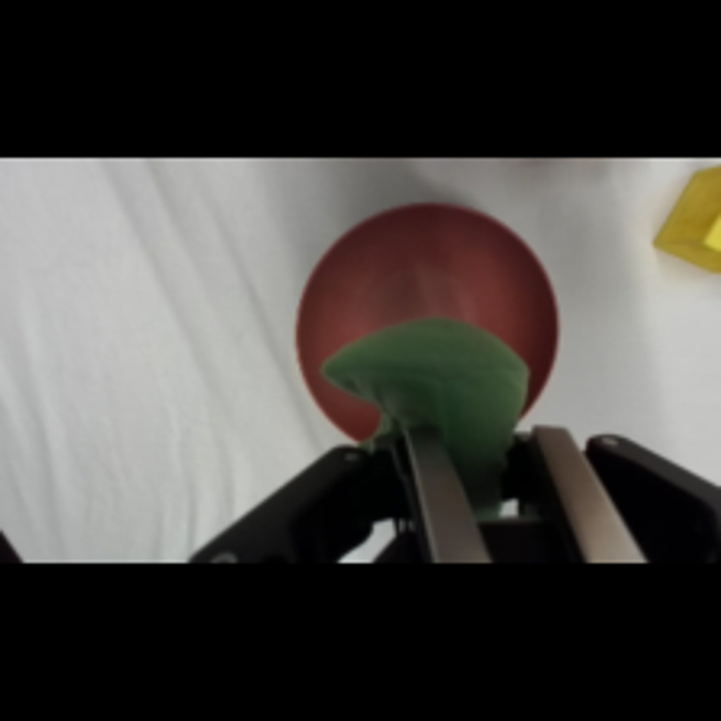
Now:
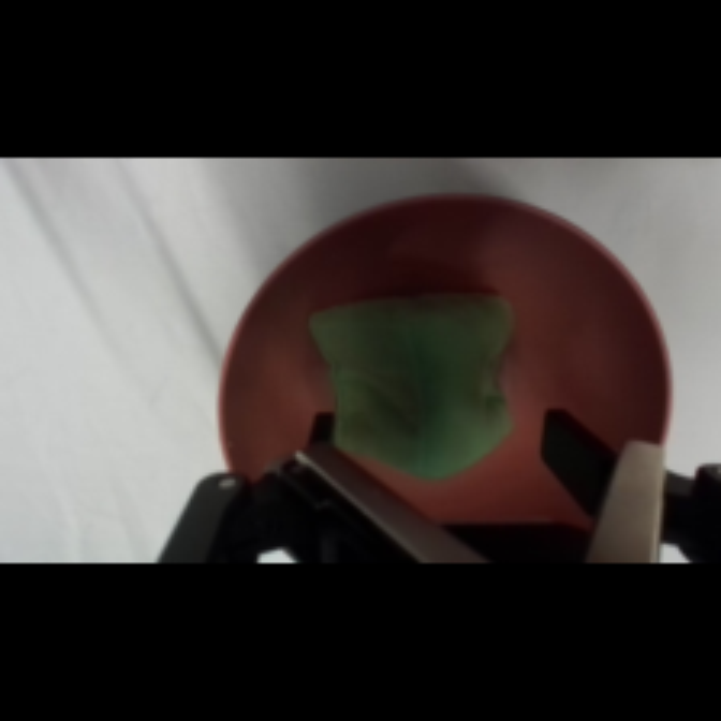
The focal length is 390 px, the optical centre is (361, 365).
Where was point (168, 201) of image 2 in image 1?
[255, 210]
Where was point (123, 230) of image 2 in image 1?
[226, 228]
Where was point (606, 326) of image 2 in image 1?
[518, 282]
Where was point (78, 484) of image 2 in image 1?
[183, 400]
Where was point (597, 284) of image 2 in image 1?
[508, 256]
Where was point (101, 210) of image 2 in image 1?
[213, 216]
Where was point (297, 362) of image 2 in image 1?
[335, 308]
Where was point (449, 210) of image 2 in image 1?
[423, 215]
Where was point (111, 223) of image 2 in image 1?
[218, 224]
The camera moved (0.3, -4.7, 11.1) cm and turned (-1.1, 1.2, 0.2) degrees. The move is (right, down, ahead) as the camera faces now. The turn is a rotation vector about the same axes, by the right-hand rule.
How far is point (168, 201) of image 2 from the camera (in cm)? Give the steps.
Match in image 1: (255, 210)
Lens distortion: small
Without the rotation = (255, 210) rotated by (1.1, -1.2, -0.2) degrees = (245, 201)
Disparity in x = 245 − 168 = 77 px
Pixels from centre = 245 − 361 = -116 px
Depth = (focal length × move right − pixels from centre × move ahead) ÷ disparity = (390 × 0.3 − (-116) × 11.1) ÷ 77 = (117 − (-1287.6)) ÷ 77 = 1404.6 ÷ 77 = 18.2 cm
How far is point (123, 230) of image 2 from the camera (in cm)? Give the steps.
Match in image 1: (226, 228)
Lens distortion: small
Without the rotation = (226, 228) rotated by (1.1, -1.2, -0.2) degrees = (215, 219)
Disparity in x = 215 − 123 = 92 px
Pixels from centre = 215 − 361 = -146 px
Depth = (focal length × move right − pixels from centre × move ahead) ÷ disparity = (390 × 0.3 − (-146) × 11.1) ÷ 92 = (117 − (-1620.6)) ÷ 92 = 1737.6 ÷ 92 = 18.9 cm
